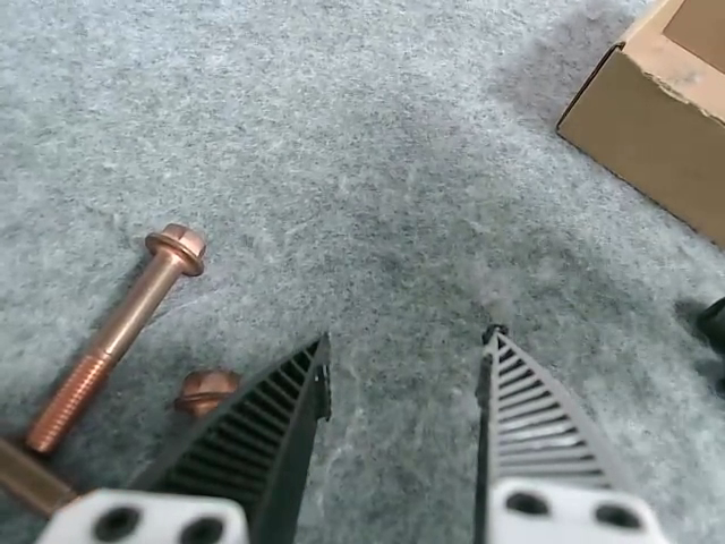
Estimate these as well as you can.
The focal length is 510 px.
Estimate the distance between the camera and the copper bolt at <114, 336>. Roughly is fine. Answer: Approximately 15 centimeters.
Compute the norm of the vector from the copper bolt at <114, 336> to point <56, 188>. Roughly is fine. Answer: It's about 7 centimeters.
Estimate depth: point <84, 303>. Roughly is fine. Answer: Approximately 16 centimeters.
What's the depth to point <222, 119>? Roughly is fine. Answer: I'd say 22 centimeters.
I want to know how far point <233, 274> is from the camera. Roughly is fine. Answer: Around 18 centimeters.
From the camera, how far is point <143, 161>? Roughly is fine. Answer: The camera is 20 centimeters from point <143, 161>.
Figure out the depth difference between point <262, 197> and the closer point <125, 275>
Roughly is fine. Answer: It's 3 centimeters deeper.
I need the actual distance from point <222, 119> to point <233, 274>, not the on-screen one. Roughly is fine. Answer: 8 centimeters or so.
